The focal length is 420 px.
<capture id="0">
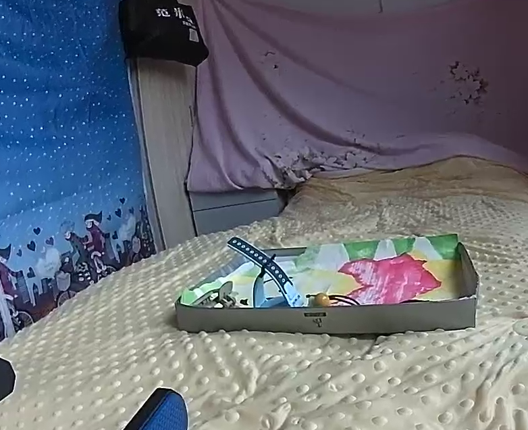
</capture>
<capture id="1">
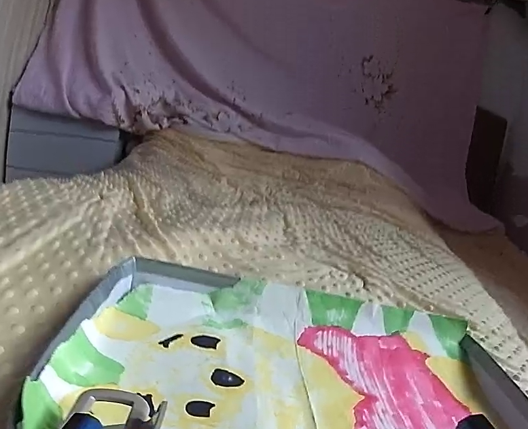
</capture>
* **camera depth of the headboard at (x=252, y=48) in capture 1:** 1.53 metres
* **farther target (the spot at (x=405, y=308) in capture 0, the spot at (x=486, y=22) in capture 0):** the spot at (x=486, y=22) in capture 0
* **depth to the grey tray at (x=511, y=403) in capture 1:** 0.29 metres
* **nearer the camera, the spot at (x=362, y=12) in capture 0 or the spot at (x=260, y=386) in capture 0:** the spot at (x=260, y=386) in capture 0
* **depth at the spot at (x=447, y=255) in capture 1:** 0.81 metres
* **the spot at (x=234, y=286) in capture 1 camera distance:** 0.37 metres
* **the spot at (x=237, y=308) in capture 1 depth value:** 0.36 metres
